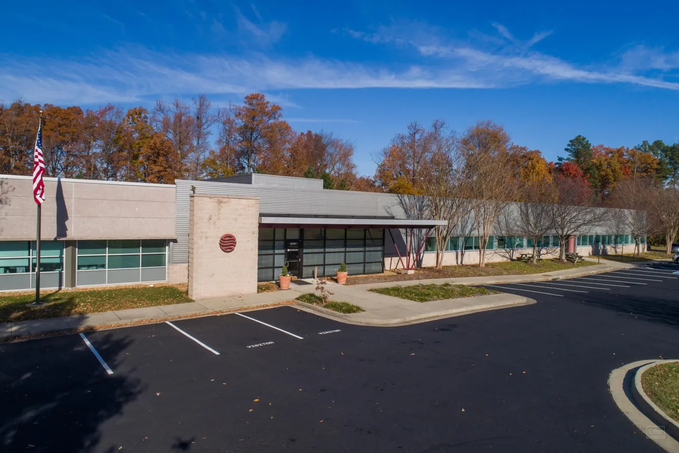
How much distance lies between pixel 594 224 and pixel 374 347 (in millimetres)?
38090

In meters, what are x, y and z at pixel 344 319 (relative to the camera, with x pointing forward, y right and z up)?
(14.84, 0.17, -3.20)

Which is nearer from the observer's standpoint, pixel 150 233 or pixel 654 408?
pixel 654 408

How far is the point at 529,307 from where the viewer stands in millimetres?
18094

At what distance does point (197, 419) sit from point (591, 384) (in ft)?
26.4

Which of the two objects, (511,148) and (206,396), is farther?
(511,148)

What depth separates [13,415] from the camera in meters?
7.19

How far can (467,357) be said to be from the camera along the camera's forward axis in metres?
10.9

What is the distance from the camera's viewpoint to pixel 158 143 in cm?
4116

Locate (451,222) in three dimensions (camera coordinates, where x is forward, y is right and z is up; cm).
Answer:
(2934, 763, 25)

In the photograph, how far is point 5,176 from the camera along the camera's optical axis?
55.2 ft

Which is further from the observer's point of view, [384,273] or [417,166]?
[417,166]

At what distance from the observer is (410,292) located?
20.0 metres

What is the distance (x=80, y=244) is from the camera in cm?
1902

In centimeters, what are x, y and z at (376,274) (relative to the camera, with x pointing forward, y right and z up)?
(2622, 224, -296)

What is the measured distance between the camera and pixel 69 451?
243 inches

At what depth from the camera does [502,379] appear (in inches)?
370

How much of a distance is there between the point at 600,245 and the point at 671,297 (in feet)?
95.3

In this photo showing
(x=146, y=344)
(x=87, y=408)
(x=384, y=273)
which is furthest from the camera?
(x=384, y=273)

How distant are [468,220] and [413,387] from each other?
85.5 feet

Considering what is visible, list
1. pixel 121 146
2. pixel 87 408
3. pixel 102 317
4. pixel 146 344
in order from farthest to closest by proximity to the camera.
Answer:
pixel 121 146 → pixel 102 317 → pixel 146 344 → pixel 87 408

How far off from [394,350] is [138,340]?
7010 mm

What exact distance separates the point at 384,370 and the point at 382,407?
202 cm
